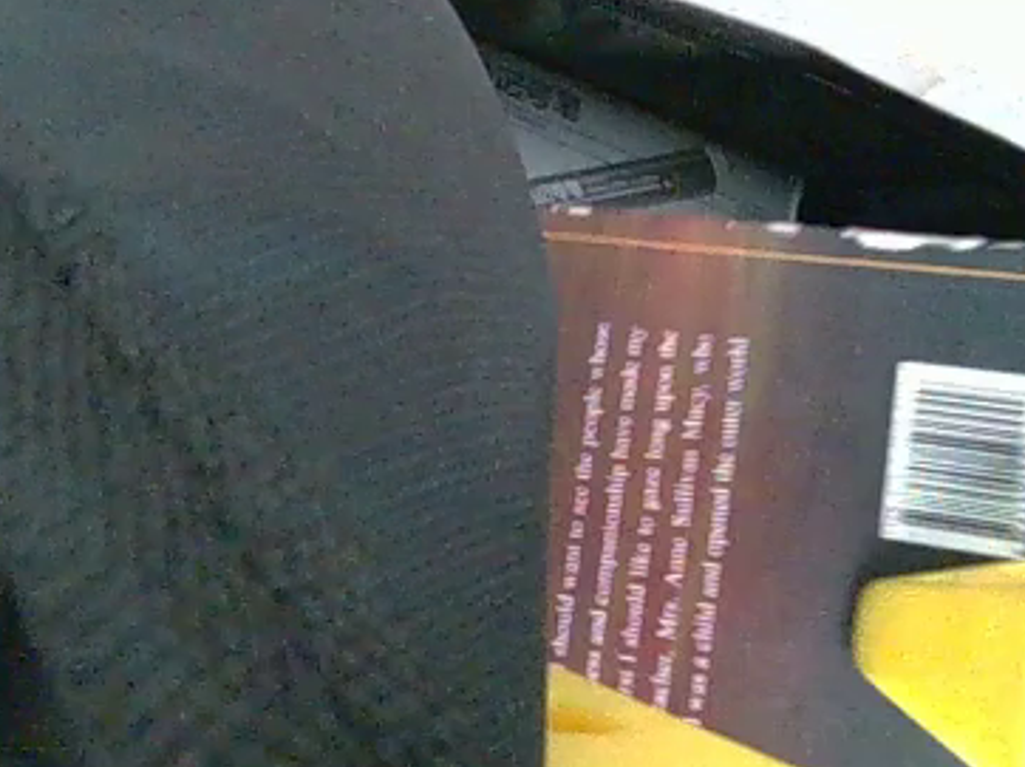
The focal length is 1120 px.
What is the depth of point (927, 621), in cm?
17.7
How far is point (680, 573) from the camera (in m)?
0.20
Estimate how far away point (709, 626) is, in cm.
20.1
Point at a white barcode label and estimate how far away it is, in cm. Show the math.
Position in the image: (975, 462)
Opposite edges: (955, 550), (976, 370)
Span in pixels = √((976 - 955)² + (550 - 370)²) = 181 px
True span ≈ 3.1 cm
Distance from the camera = focal length × true span / span in pixels = 1120 × 3.1 / 181 = 19.2 cm
